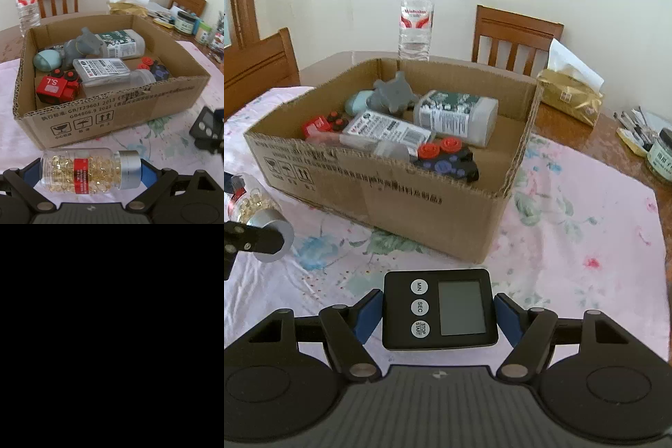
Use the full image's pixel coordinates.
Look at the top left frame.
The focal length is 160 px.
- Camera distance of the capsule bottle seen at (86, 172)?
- 12 cm
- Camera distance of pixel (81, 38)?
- 22 cm
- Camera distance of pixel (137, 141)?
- 21 cm
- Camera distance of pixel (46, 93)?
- 19 cm
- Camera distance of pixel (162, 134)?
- 22 cm
